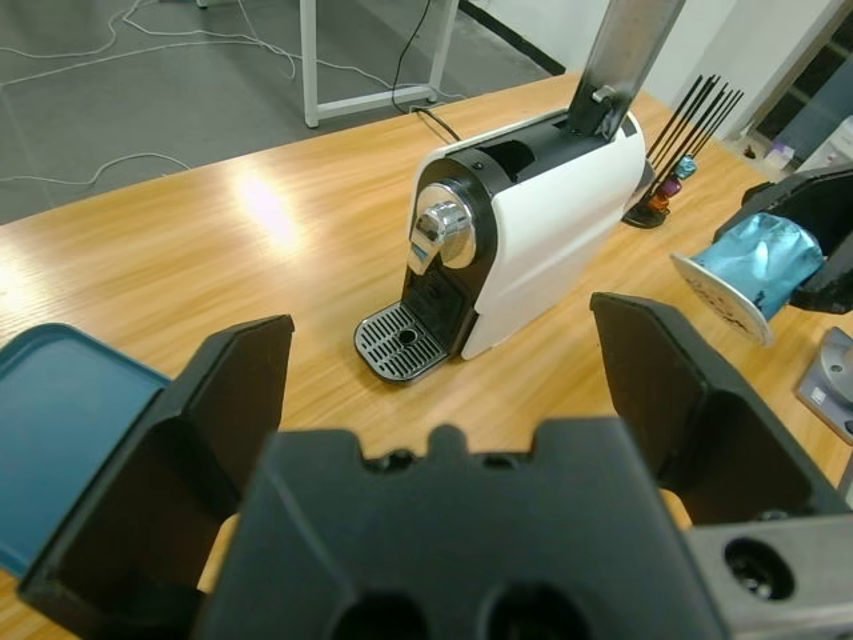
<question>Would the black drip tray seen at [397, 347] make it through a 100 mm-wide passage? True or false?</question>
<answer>True</answer>
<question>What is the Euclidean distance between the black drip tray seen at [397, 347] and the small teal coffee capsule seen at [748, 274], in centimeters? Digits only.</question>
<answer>32.4</answer>
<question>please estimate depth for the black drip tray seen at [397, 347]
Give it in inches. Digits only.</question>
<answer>16.0</answer>
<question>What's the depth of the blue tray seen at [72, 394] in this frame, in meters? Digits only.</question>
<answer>0.342</answer>
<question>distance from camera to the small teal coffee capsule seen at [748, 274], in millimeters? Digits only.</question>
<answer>107</answer>
